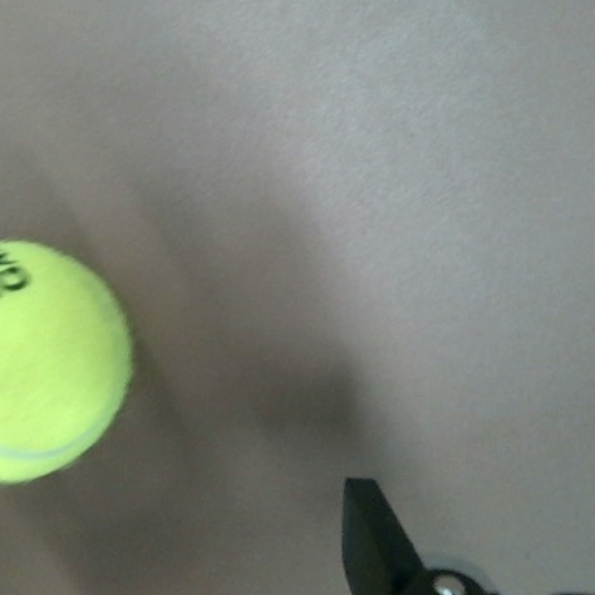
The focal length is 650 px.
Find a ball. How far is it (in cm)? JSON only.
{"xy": [5, 364], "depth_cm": 14.7}
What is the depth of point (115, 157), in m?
0.203
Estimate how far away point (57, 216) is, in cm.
20.8
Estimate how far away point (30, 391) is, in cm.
14.8
